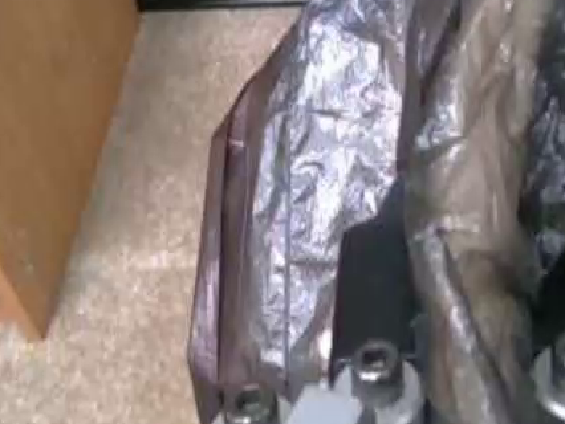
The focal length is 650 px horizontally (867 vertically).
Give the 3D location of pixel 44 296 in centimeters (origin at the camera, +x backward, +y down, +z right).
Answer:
(-57.0, 5.2, -19.2)

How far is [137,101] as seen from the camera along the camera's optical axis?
0.692m

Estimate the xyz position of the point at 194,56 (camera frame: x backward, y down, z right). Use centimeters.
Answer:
(-71.4, -12.5, -9.2)

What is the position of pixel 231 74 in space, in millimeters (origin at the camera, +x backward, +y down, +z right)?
(-694, -108, -51)

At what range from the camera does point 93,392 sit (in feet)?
1.772

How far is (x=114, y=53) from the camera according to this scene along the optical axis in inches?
26.94

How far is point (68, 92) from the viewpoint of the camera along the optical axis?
0.600 meters

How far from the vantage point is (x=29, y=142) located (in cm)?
54.9

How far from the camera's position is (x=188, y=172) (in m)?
0.633

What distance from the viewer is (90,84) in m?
0.639

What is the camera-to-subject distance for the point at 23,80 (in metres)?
0.539

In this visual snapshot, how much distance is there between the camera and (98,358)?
1.816ft
